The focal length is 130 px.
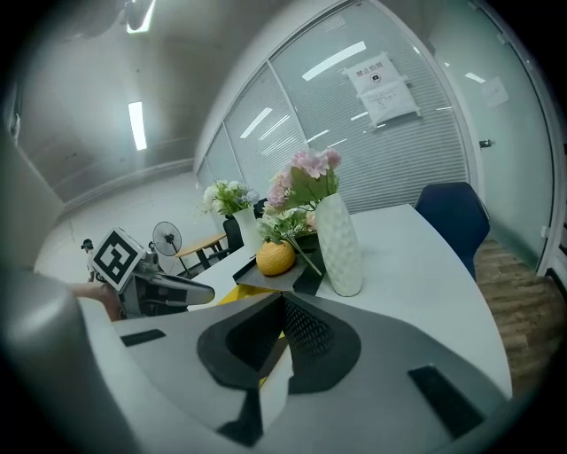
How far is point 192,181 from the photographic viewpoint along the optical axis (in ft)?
11.188

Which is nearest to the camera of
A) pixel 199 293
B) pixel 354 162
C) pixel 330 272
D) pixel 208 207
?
pixel 199 293

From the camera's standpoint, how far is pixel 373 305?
19.7 centimetres

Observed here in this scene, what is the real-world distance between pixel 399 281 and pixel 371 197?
2.780 feet

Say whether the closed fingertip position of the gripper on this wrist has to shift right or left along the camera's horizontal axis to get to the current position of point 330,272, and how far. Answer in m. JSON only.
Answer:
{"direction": "right", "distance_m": 0.099}

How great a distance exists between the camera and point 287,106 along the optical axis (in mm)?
978

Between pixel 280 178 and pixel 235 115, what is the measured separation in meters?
1.992

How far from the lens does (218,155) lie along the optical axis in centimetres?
211.5

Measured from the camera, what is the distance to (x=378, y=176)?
0.786 metres

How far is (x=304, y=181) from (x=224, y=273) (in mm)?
548

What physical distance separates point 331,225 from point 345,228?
25mm

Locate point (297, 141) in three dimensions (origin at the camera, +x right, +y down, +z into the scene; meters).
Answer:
(0.130, -0.757, 1.078)

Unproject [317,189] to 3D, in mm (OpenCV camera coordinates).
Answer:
(59, -62, 217)

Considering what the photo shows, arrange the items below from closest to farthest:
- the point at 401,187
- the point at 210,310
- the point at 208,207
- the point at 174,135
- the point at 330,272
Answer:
the point at 210,310
the point at 330,272
the point at 208,207
the point at 401,187
the point at 174,135

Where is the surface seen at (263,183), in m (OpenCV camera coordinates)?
(-0.235, -0.515, 1.590)

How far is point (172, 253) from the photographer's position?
2736 millimetres

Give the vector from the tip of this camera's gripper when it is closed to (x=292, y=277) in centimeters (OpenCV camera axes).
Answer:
(2.9, 5.9, 17.0)

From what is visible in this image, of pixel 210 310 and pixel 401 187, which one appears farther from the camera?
pixel 401 187

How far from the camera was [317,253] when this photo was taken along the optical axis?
0.324 m

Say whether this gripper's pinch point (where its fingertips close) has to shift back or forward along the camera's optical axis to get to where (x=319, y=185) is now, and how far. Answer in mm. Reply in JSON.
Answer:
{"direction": "forward", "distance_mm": 108}

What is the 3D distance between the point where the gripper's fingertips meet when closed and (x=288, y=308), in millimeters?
20

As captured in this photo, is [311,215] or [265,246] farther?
[311,215]

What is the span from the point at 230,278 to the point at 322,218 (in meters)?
0.447

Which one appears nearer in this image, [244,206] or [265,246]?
[265,246]

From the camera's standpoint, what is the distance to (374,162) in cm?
77.1

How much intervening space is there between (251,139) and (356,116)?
119.9 centimetres

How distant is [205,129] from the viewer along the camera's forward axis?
2.076 m
